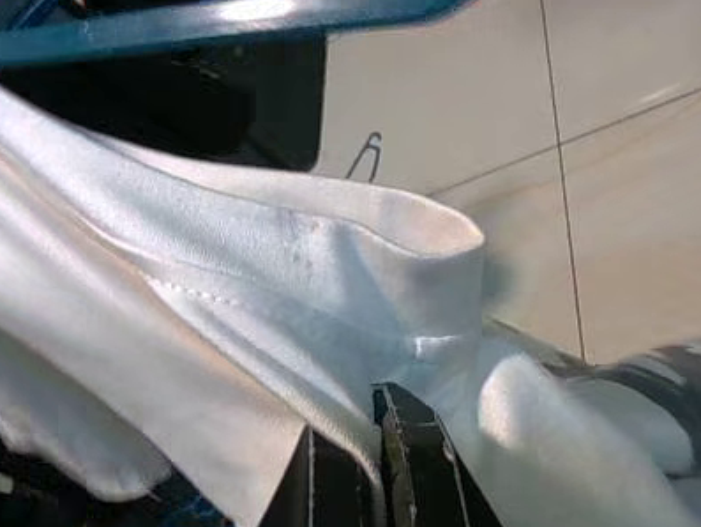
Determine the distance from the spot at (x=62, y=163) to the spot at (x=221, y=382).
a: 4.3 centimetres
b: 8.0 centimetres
a
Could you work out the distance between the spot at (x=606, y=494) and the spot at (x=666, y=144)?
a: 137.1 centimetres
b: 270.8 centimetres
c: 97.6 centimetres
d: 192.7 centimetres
c
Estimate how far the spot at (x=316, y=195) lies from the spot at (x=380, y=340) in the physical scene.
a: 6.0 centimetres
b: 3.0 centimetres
b
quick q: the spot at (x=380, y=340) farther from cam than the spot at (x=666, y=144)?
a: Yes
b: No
b
